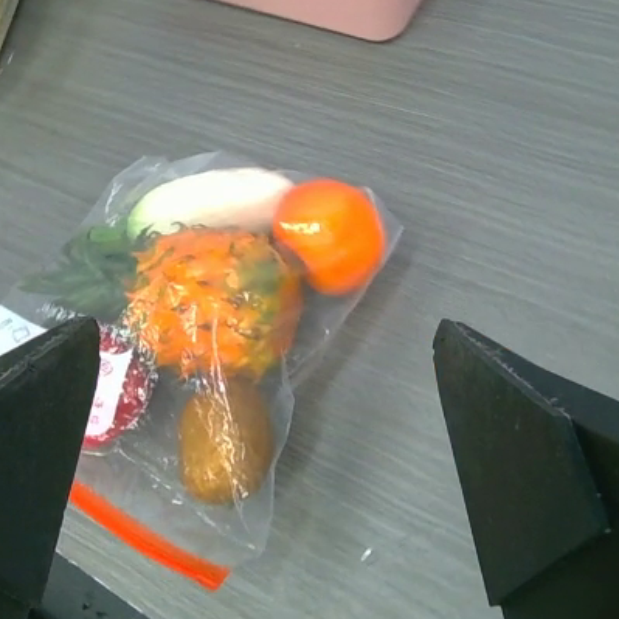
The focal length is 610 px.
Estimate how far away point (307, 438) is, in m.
0.395
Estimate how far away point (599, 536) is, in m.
0.074
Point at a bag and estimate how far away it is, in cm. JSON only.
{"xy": [219, 267], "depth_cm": 35.1}
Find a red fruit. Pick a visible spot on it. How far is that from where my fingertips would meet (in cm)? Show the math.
Where the fingertips would meet: at (263, 333), depth ≈ 14.9 cm
Red fruit: at (126, 380), depth ≈ 35.5 cm
Forward = object depth - fingertip depth = 35.5 - 14.9 = 20.6 cm
Right of the fingertips ≈ -8.4 cm
Down from the fingertips ≈ 5.3 cm
Total distance = √(forward² + right² + down²) = √(20.6² + (-8.4)² + 5.3²) = 22.9 cm
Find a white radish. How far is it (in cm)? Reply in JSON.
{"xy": [236, 197], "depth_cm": 41.0}
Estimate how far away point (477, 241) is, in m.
0.426
